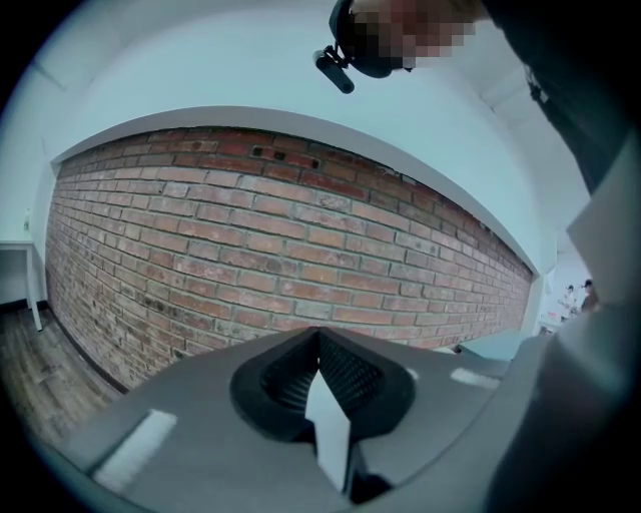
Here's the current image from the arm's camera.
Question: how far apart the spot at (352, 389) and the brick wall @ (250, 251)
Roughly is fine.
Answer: Around 42 cm.

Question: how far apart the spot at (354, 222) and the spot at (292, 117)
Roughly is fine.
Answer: Around 34 cm.

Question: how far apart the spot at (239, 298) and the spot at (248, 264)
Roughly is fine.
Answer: Around 11 cm.

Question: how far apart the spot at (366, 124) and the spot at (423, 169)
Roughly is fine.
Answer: Around 23 cm.

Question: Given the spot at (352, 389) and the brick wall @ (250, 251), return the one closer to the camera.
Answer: The spot at (352, 389).

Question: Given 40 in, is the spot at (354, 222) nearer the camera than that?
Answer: Yes.

